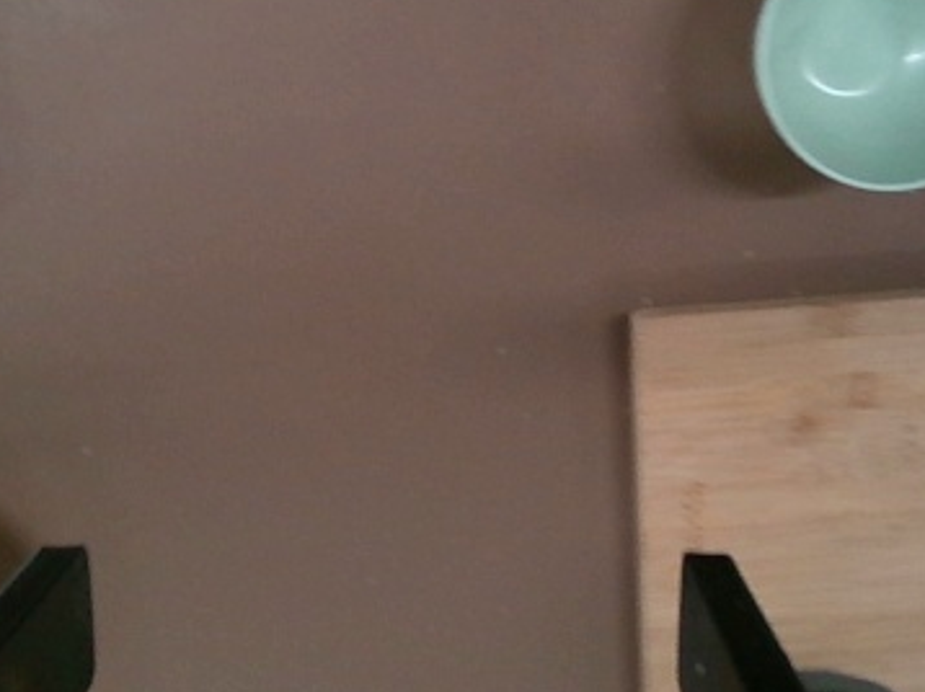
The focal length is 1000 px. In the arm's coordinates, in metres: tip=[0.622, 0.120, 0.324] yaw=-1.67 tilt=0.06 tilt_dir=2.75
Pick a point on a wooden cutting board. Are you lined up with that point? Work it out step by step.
Wooden cutting board: pixel (910, 512)
Going straight down, the gripper lands at: (443, 222)
Gap right in the picture ≈ 0.234 m
Gap up in the picture ≈ -0.149 m
Picture right, in the arm's axes = (cos(yaw), sin(yaw)) = (cos(-1.67), sin(-1.67)) = (-0.099, -0.995)
Picture up, in the arm's axes = (-sin(yaw), cos(yaw)) = (0.995, -0.099)
Move = gap right × picture right + gap up × picture up = 0.234 × (-0.099, -0.995) + (-0.149) × (0.995, -0.099) = (-0.171, -0.218) m
New position = tip + move = (0.622, 0.120) + (-0.171, -0.218) = (0.451, -0.098) m
Length of the move = √((-0.171)² + (-0.218)²) = 0.277 m
Lined up (within 0.02 m)? 0.277 ≥ 0.02, so no
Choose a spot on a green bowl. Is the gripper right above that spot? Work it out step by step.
Green bowl: pixel (900, 40)
Going straight down, the gripper lands at: (443, 222)
Gap right in the picture ≈ 0.210 m
Gap up in the picture ≈ 0.085 m
Picture right, in the arm's axes = (cos(yaw), sin(yaw)) = (cos(-1.67), sin(-1.67)) = (-0.099, -0.995)
Picture up, in the arm's axes = (-sin(yaw), cos(yaw)) = (0.995, -0.099)
Move = gap right × picture right + gap up × picture up = 0.210 × (-0.099, -0.995) + 0.085 × (0.995, -0.099) = (0.064, -0.217) m
New position = tip + move = (0.622, 0.120) + (0.064, -0.217) = (0.686, -0.097) m
Length of the move = √(0.064² + (-0.217)²) = 0.226 m
Lined up (within 0.02 m)? 0.226 ≥ 0.02, so no
